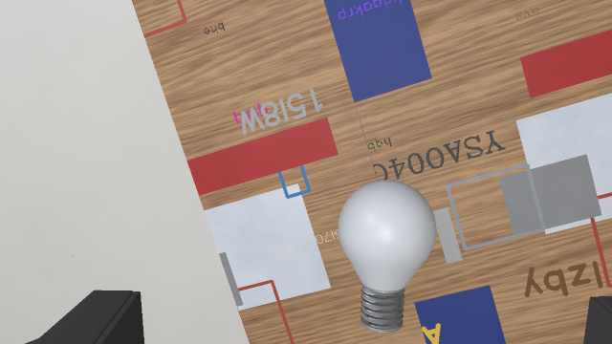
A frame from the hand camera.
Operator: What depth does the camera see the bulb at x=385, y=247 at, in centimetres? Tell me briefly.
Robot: It's roughly 27.3 cm from the lens.
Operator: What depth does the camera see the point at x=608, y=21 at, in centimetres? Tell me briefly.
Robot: It's roughly 29.2 cm from the lens.
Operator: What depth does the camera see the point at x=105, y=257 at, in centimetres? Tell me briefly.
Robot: It's roughly 35.8 cm from the lens.
